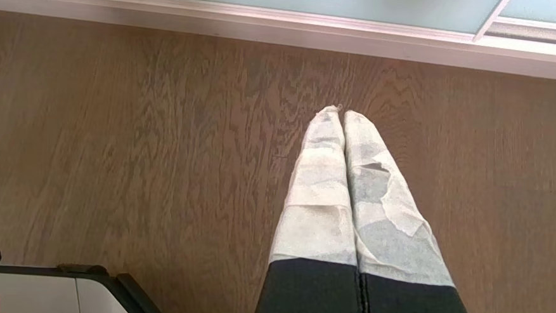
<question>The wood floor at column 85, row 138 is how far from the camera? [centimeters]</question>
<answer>Around 76.6 cm.</answer>
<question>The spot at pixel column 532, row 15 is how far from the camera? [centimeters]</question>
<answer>Around 60.6 cm.</answer>
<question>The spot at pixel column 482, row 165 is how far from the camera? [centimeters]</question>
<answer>Around 71.3 cm.</answer>
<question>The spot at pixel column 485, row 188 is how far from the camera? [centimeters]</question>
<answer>Around 70.4 cm.</answer>
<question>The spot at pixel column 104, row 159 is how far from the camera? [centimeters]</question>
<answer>Around 75.5 cm.</answer>
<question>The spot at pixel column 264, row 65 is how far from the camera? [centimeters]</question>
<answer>Around 78.3 cm.</answer>
